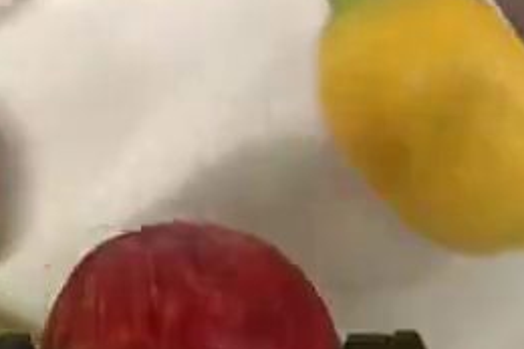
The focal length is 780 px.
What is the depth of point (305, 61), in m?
0.259
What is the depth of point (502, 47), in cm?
20.6
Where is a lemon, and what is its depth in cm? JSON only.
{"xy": [446, 111], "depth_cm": 20.2}
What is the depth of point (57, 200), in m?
0.280
